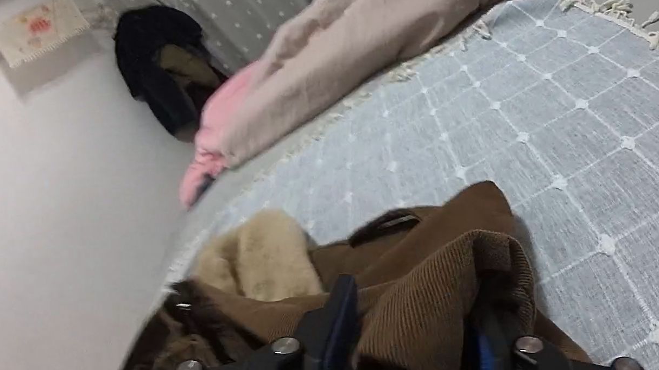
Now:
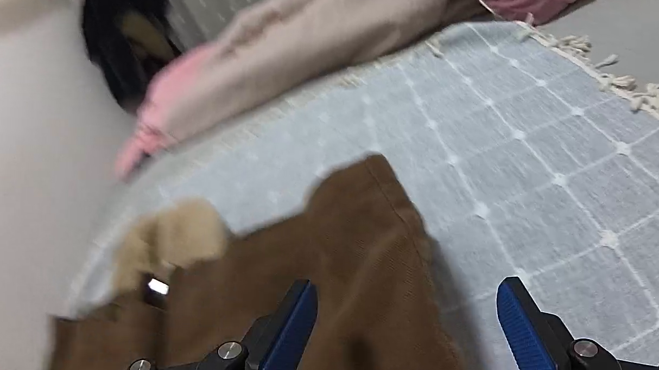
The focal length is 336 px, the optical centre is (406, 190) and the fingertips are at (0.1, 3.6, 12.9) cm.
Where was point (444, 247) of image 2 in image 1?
[529, 223]
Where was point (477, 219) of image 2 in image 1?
[556, 191]
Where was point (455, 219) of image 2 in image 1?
[535, 195]
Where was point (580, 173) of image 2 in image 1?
[646, 134]
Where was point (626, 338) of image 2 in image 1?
out of view
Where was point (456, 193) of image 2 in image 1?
[532, 169]
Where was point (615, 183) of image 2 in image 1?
out of view
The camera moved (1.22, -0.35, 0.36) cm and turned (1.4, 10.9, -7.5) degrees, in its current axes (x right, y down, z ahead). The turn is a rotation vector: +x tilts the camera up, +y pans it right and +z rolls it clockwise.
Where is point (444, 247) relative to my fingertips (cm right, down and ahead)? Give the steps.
Same point in image 1: (529, 223)
Lens distortion: too large to triangulate
Estimated depth ≈ 25.9 cm
Right of the camera = (x - centre x) · depth / focal length = (444 - 406) · 25.9 / 336 = 2.9 cm
Down from the camera = (y - centre y) · depth / focal length = (247 - 190) · 25.9 / 336 = 4.4 cm
Offset = (right, down, depth) - fingertips = (2.9, 4.4, 25.9) - (0.1, 3.6, 12.9) = (2.8, 0.8, 13.0) cm
Would the fingertips close on that exact spot? no
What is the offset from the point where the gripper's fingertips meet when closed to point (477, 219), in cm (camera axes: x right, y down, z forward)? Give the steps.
Same point in image 1: (556, 191)
Lens distortion: small
With the camera's turn undone = (556, 191) rotated by (-1.4, -10.9, 7.5) degrees = (483, 213)
Shift in x = 483 - 477 = 6 px, too small to triangulate
Estimated depth ≈ 26.7 cm
Right of the camera = (x - centre x) · depth / focal length = (477 - 406) · 26.7 / 336 = 5.6 cm
Down from the camera = (y - centre y) · depth / focal length = (219 - 190) · 26.7 / 336 = 2.3 cm
Offset = (right, down, depth) - fingertips = (5.6, 2.3, 26.7) - (0.1, 3.6, 12.9) = (5.5, -1.3, 13.8) cm
Would the fingertips close on that exact spot? no
